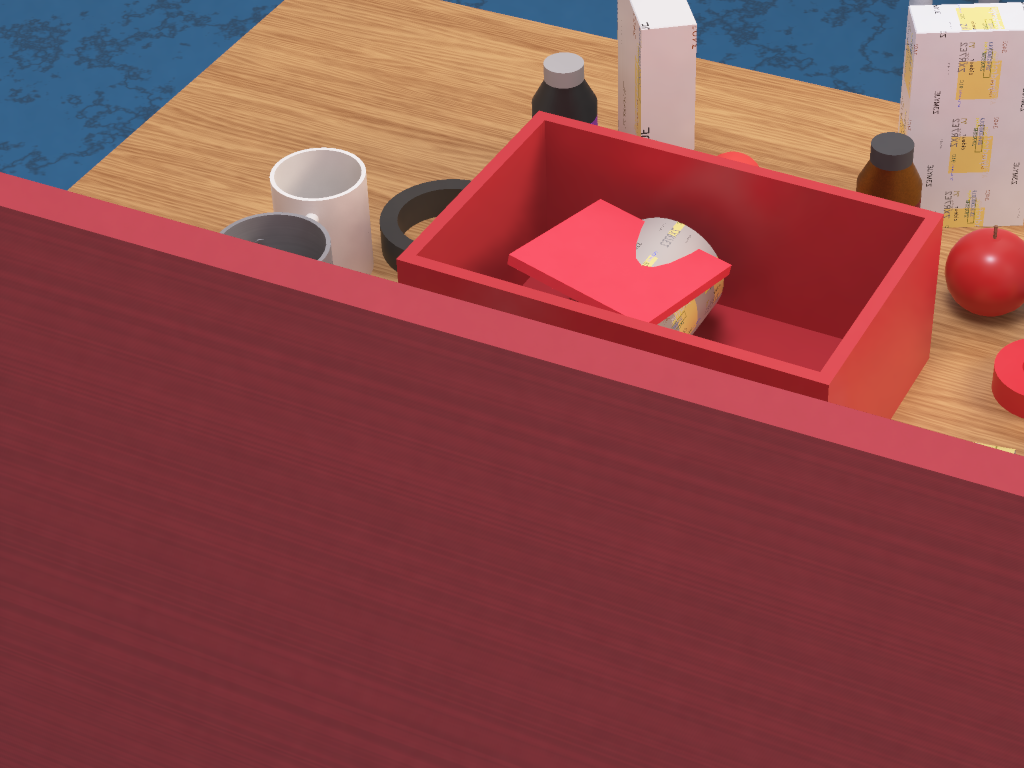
Query: Estimate how far the tile at 612,267 lies from the box at 966,110 in the physical scene.
Result: Around 30 centimeters, point to point.
Query: How far from the camera would you say the box at 966,110 is?
Result: Maybe 166 centimeters.
Query: Let me know the depth of pixel 732,290.
Result: Approximately 164 centimeters.
Query: From this vantage point, how far off is the tile at 612,267?
Result: About 155 centimeters.
Query: Report the point-to-point distance between pixel 732,290 and pixel 744,225.
Result: Somewhere around 6 centimeters.
